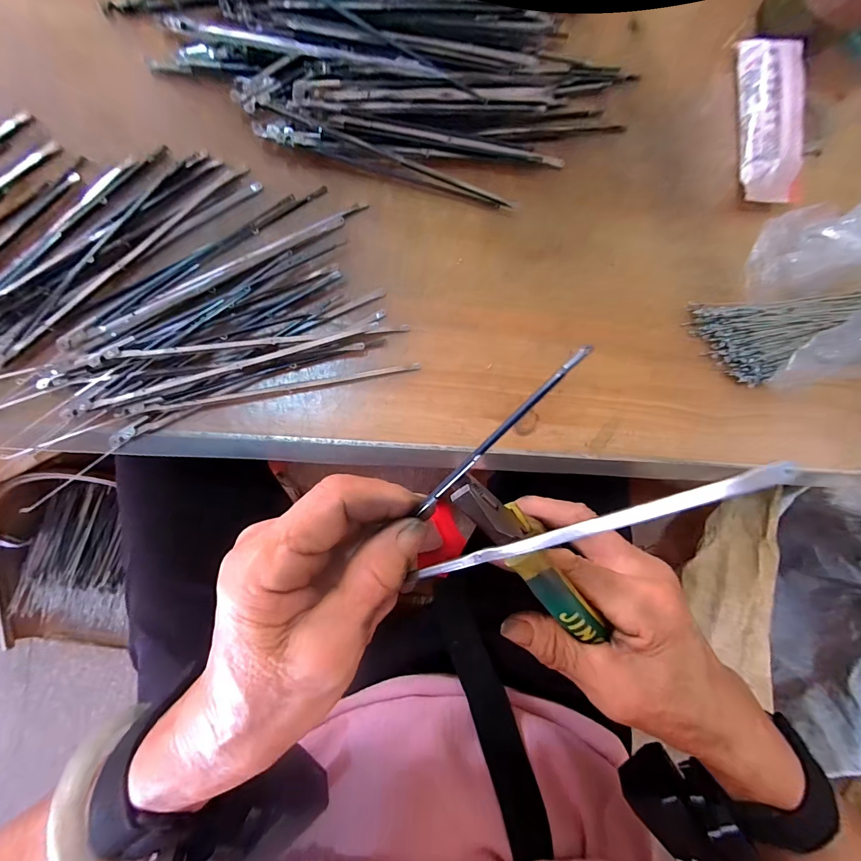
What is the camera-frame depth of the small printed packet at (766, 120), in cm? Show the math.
Edge pixels: (770, 38), (770, 205)
Real size parallel to the image plane: about 13.6 cm
Size in the image = 205 - 38 = 167 px
Focal length: about 380 px
Depth = focal length * real size / size in the image = 380 * 13.6 / 167 = 30.9 cm
